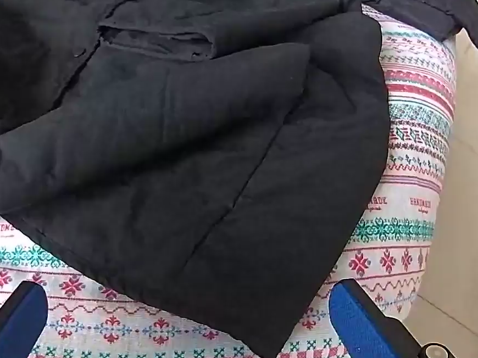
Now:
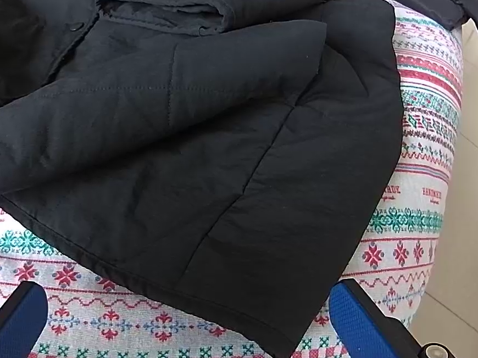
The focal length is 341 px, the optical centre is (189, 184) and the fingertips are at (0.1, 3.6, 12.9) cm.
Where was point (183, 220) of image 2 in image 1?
[177, 233]
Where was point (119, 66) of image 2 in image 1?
[117, 91]
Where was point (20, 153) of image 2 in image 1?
[28, 172]
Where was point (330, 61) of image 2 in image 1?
[316, 80]
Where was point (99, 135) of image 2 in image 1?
[98, 155]
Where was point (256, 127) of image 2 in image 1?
[246, 145]
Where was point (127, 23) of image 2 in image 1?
[126, 49]
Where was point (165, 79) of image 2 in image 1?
[158, 103]
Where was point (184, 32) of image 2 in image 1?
[177, 58]
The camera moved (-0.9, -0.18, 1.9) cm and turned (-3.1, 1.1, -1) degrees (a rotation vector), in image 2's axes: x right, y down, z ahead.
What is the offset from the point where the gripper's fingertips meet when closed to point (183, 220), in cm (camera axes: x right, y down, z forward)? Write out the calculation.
In image 1: (177, 233)
Lens distortion: too large to triangulate
Estimated depth ~ 20.7 cm
Right of the camera = (x - centre x) * depth / focal length = (183 - 189) * 20.7 / 341 = -0.4 cm
Down from the camera = (y - centre y) * depth / focal length = (220 - 184) * 20.7 / 341 = 2.2 cm
Offset = (right, down, depth) - fingertips = (-0.4, 2.2, 20.7) - (0.1, 3.6, 12.9) = (-0.5, -1.4, 7.8) cm
Between the fingers? no
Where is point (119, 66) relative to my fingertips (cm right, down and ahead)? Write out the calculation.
In image 1: (117, 91)
Lens distortion: small
Without the rotation = (117, 91) rotated by (3.1, -1.1, 1) degrees = (111, 69)
Shift in x = 111 - 119 = -8 px, too small to triangulate
Estimated depth ~ 22.0 cm
Right of the camera ~ -4.8 cm
Down from the camera ~ -8.1 cm
Offset = (right, down, depth) - fingertips = (-4.8, -8.1, 22.0) - (0.1, 3.6, 12.9) = (-4.9, -11.7, 9.1) cm
Between the fingers? no
